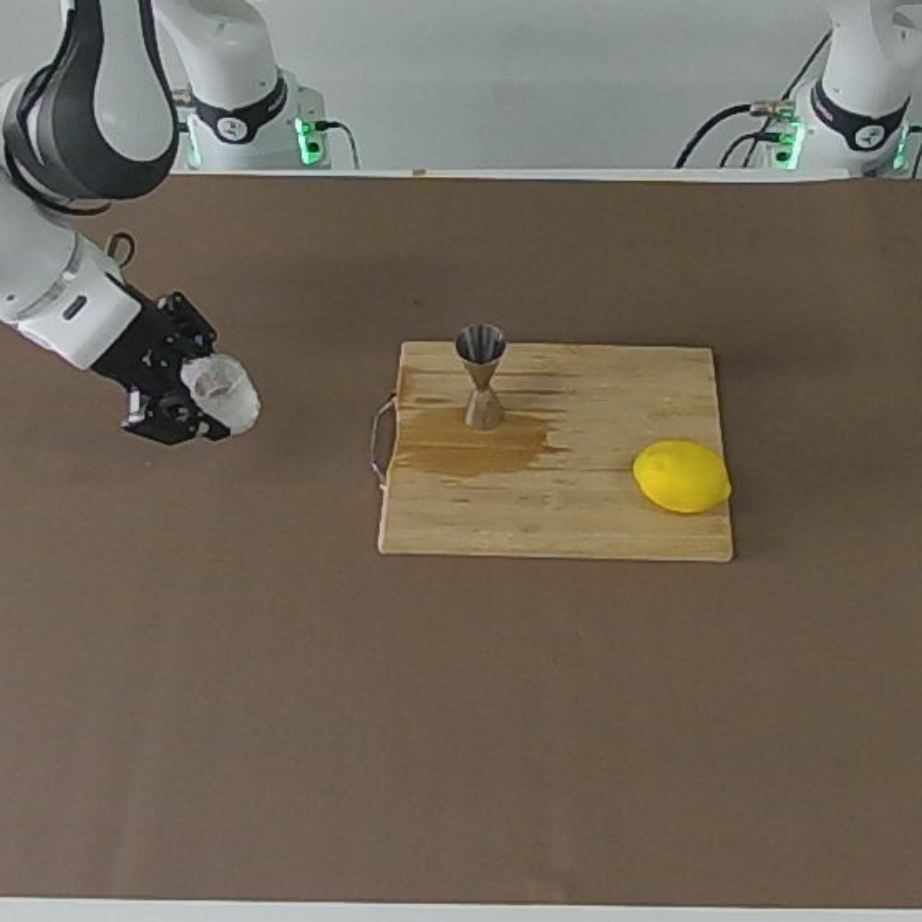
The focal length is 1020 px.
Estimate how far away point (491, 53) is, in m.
1.853
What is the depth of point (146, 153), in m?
0.710
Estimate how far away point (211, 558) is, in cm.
94.8
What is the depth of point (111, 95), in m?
0.692
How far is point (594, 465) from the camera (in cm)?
99.2
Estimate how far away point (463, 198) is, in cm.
123.5
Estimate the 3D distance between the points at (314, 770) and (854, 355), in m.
0.682
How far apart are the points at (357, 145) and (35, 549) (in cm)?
121.3
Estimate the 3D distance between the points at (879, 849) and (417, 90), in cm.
151.8
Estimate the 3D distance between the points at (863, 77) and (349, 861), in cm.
102.6
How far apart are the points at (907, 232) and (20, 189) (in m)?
0.937
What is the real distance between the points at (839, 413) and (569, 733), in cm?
43.2
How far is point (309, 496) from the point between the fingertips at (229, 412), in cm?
11.4
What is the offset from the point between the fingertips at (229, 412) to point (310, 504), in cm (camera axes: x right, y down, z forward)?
6.8, 9.2, 3.8
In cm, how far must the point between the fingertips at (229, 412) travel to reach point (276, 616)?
19.2
